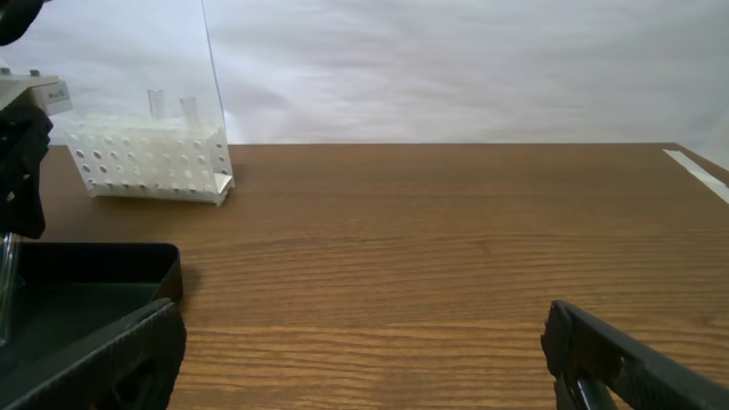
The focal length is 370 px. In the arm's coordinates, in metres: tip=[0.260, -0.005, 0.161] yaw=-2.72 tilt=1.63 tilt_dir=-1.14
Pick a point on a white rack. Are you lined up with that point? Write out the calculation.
White rack: pixel (148, 160)
Where the gripper would land if it went straight down: below the picture
Error right in the picture ~ -0.283 m
Error up in the picture ~ 0.323 m
Picture right, in the arm's axes = (cos(yaw), sin(yaw)) = (cos(-2.72), sin(-2.72)) = (-0.912, -0.409)
Picture up, in the arm's axes = (-sin(yaw), cos(yaw)) = (0.409, -0.912)
Move = error right * picture right + error up * picture up = -0.283 * (-0.912, -0.409) + 0.323 * (0.409, -0.912) = (0.390, -0.179) m
New position = tip + move = (0.260, -0.005) + (0.390, -0.179) = (0.650, -0.184) m
Distance to move = sqrt(0.390**2 + (-0.179)**2) = 0.429 m
Lined up (within 0.02 m)? 0.429 >= 0.02, so no
